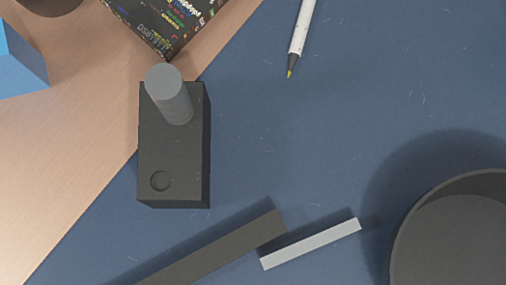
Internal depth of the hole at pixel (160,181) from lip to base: 3 millimetres
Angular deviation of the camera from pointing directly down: 11°
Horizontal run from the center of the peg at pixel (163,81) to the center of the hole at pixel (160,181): 46 millimetres
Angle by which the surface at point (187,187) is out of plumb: 90°
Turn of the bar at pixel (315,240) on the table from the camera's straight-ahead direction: 71°
